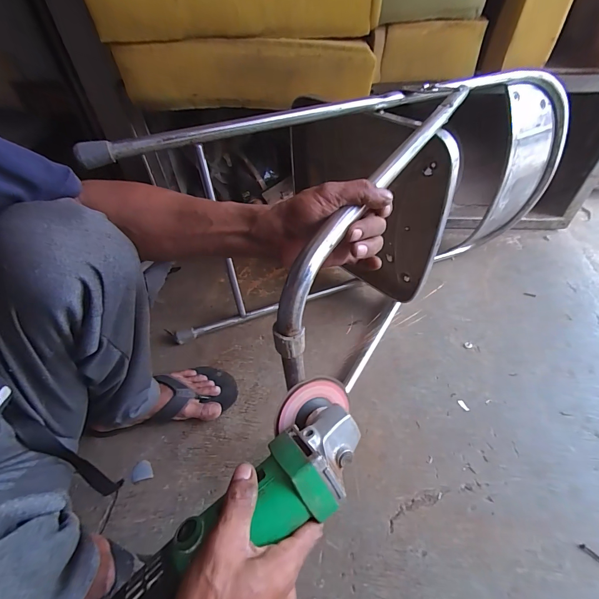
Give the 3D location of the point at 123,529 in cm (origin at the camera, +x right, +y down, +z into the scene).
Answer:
(-27.4, 35.9, 51.1)

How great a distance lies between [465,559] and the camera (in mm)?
472

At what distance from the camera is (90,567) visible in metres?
0.423

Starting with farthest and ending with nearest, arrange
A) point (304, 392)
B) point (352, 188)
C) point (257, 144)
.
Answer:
point (257, 144)
point (304, 392)
point (352, 188)

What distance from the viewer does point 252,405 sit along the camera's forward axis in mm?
637

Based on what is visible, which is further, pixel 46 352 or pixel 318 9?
pixel 318 9

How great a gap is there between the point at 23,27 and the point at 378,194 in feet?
3.528

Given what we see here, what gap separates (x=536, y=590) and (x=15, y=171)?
30.26 inches

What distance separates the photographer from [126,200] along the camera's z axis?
356mm

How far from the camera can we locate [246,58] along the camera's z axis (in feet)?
2.157

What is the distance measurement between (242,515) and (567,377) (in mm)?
708

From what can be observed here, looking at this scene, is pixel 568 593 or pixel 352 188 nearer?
pixel 352 188

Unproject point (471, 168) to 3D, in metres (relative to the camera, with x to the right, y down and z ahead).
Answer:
(0.522, -0.397, 0.994)

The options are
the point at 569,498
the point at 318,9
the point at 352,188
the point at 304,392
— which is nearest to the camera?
the point at 352,188

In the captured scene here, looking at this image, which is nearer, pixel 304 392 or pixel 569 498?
pixel 304 392

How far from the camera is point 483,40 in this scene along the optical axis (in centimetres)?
65.7

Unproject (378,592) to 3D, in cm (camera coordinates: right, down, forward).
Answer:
(10.8, 40.2, 44.9)

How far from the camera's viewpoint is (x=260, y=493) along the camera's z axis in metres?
0.275

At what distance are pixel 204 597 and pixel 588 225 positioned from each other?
157.8 centimetres

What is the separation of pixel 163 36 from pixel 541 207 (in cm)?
106.4

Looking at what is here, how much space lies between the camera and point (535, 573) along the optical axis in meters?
0.459

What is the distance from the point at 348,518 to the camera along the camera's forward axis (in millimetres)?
508

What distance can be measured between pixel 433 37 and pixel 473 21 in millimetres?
72
